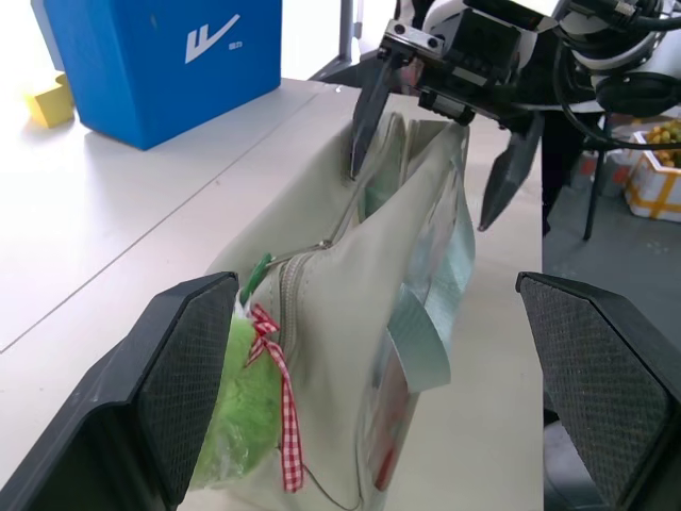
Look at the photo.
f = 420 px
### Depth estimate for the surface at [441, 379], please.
approx. 20cm

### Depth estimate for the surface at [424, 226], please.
approx. 20cm

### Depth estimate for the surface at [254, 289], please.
approx. 15cm

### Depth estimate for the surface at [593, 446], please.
approx. 7cm

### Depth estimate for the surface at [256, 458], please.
approx. 14cm

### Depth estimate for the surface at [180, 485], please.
approx. 7cm

